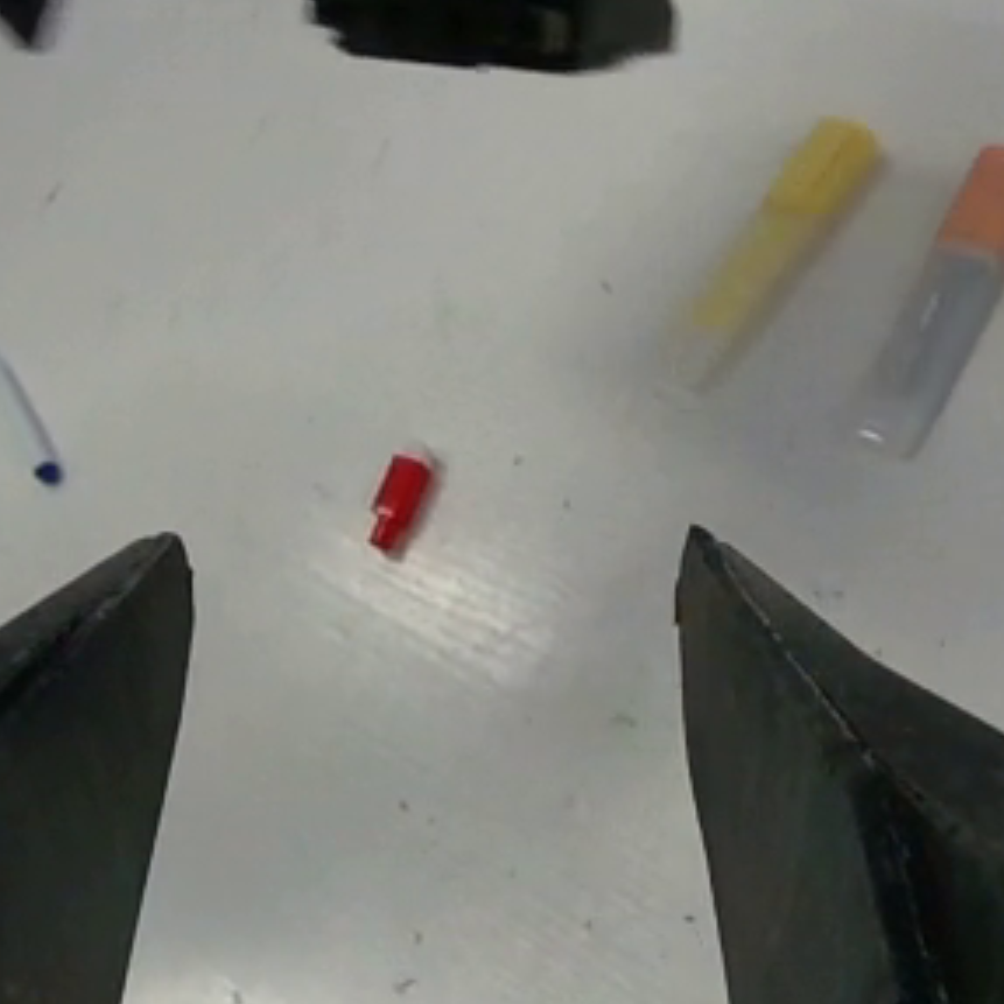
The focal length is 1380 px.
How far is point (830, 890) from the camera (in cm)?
8.1
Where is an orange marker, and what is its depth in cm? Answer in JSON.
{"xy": [988, 225], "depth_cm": 46.7}
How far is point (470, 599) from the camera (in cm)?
48.5
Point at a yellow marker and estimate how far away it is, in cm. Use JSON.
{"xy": [841, 155], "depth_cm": 50.2}
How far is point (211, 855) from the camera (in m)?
0.476
